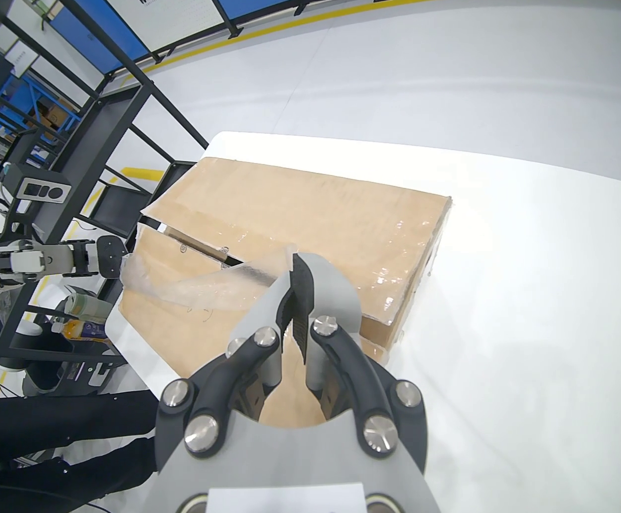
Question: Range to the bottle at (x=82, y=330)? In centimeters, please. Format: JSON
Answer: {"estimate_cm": 61.2}

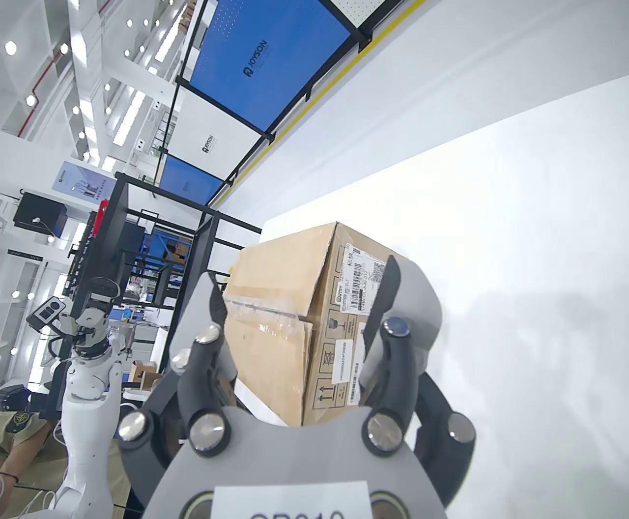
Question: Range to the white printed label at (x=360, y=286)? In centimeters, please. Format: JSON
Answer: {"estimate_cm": 30.2}

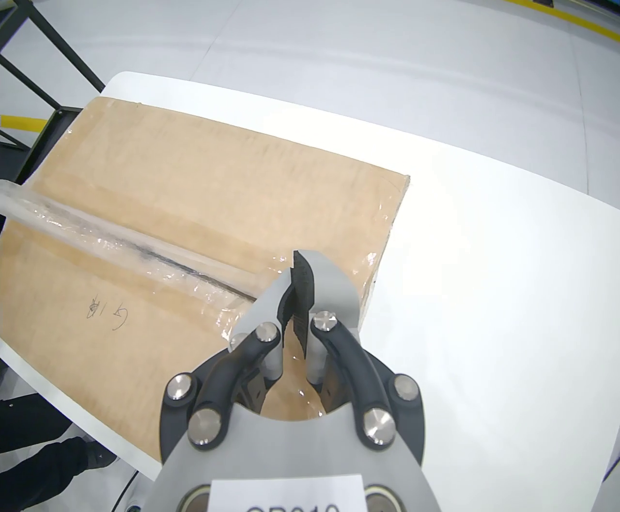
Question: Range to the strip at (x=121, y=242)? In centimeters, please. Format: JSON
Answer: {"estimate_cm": 16.4}

